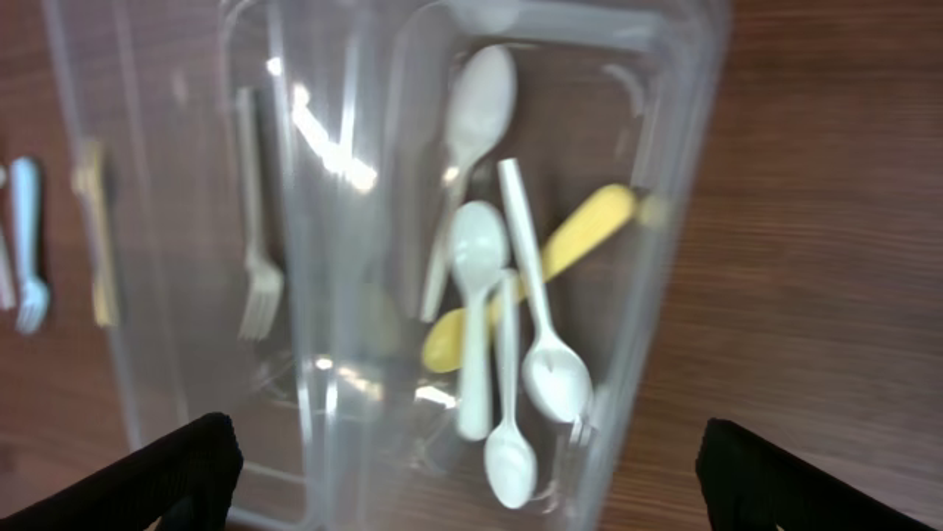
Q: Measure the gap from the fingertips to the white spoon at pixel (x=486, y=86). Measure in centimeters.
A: 21
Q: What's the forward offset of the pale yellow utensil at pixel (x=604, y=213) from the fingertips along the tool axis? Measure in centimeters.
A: 17
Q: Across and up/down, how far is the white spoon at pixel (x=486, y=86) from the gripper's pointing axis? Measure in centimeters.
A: 1 right / 5 up
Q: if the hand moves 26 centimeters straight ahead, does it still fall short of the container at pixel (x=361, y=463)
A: Nope.
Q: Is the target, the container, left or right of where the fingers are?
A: left
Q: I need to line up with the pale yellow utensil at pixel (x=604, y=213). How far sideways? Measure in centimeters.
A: 7 right
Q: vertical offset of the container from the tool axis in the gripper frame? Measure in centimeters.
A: 22 down
